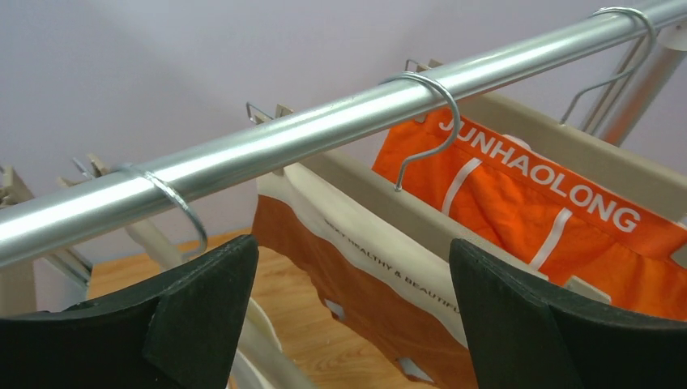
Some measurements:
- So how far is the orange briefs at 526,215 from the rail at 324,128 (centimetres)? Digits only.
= 27.9
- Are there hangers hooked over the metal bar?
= Yes, several.
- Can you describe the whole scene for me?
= A shiny metal rail runs diagonally across the view, with several beige hangers hooked over it. Orange and brownish-orange fabric items with printed waistbands hang from them, against a plain pale wall with a wood-toned surface below. Two dark gripper fingers reach in from the bottom of the picture.
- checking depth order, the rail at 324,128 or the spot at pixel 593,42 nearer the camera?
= rail at 324,128
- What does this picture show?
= It shows orange and brown garments hanging from beige hangers on a metal rail, with a dark two-fingered gripper in front of them.
